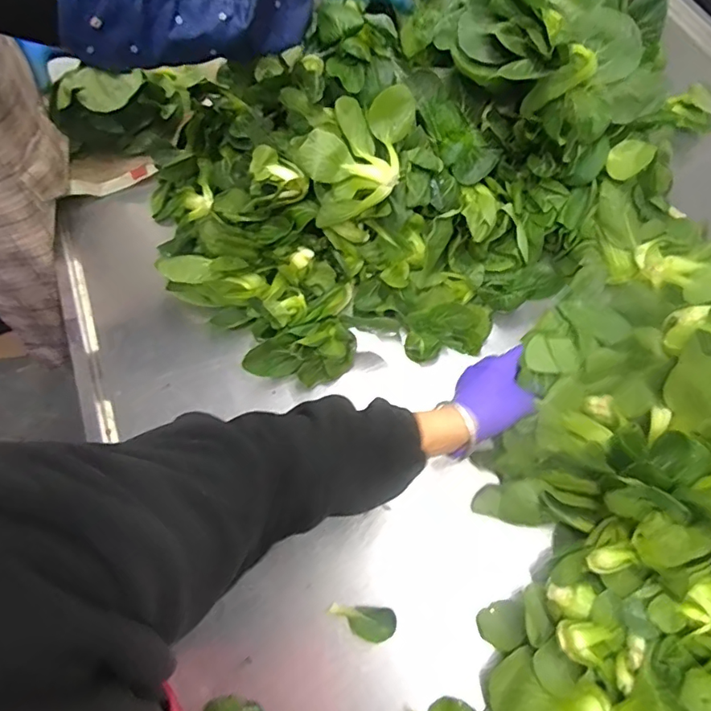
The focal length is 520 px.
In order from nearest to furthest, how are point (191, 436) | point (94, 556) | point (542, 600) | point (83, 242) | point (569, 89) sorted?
point (94, 556)
point (191, 436)
point (542, 600)
point (569, 89)
point (83, 242)

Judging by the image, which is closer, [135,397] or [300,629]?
[300,629]

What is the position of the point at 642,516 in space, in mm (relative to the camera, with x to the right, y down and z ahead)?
(256, 144, 466)

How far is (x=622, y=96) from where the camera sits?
60.6 centimetres

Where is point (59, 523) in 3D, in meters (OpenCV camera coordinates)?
(-0.117, 0.066, 0.207)

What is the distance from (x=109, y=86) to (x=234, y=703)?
0.792 metres

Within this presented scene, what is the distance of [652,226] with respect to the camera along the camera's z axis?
676mm

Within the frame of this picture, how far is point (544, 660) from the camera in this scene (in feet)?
1.566

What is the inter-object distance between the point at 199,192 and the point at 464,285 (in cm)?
37.3

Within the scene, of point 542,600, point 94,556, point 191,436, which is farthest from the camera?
point 542,600

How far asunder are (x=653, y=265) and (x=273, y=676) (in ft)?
2.019

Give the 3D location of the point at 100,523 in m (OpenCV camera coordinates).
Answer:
(-0.109, 0.072, 0.224)

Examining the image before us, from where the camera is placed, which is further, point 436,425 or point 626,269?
point 626,269

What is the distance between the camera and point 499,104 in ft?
2.081

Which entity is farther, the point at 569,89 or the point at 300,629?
the point at 569,89

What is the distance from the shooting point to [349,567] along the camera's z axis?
56.5cm

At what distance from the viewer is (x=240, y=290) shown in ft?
2.090

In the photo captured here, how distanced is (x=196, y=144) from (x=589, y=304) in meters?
0.550

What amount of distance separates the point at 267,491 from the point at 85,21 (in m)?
0.432

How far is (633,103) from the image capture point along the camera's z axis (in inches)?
23.79

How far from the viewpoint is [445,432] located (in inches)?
19.90

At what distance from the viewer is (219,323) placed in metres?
0.680

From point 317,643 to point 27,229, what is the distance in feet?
1.995
